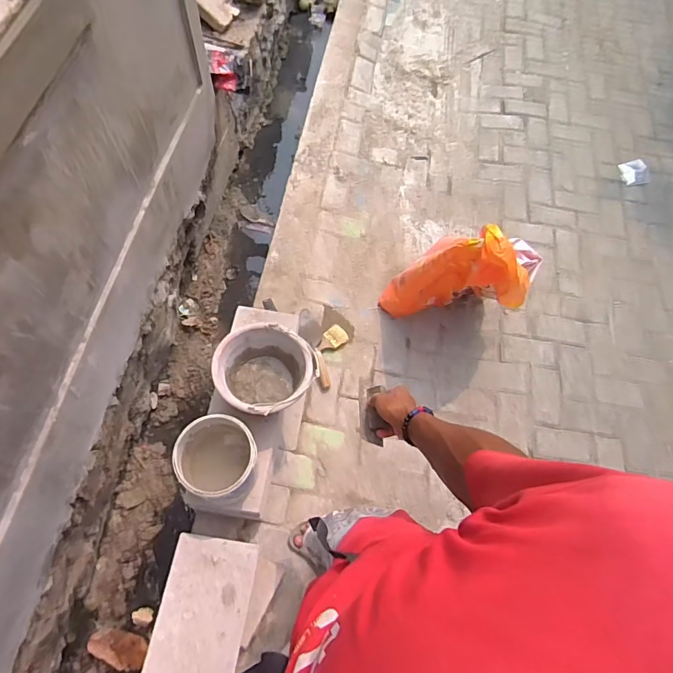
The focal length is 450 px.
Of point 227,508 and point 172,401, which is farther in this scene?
point 172,401

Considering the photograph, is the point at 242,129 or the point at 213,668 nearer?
the point at 213,668

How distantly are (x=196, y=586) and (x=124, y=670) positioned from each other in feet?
1.878

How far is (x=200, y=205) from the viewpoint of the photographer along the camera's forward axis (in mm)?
1662

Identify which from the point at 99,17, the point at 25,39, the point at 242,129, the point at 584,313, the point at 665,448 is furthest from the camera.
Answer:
the point at 242,129

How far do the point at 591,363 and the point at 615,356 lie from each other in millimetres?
91

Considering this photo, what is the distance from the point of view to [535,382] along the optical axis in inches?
55.50

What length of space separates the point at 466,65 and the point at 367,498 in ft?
6.143

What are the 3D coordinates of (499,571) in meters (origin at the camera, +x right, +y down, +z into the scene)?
(0.080, 0.115, 0.218)

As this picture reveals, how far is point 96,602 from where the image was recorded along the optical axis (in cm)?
134.9

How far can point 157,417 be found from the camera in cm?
160.1

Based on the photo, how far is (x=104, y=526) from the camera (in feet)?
4.674

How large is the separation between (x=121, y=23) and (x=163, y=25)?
199mm

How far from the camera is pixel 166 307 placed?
1.479m

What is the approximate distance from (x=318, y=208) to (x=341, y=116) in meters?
0.471

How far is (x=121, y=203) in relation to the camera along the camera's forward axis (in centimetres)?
115.6

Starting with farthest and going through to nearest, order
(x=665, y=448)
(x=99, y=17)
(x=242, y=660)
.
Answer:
(x=665, y=448), (x=242, y=660), (x=99, y=17)

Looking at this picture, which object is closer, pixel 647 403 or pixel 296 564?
pixel 296 564

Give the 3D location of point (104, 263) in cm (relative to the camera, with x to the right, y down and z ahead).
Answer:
(-58.4, -18.4, 112.7)

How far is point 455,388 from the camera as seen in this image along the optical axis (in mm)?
1429

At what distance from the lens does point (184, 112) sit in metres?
1.382

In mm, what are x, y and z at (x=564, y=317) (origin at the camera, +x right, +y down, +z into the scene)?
(772, -64, 1516)

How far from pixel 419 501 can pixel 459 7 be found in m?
2.222
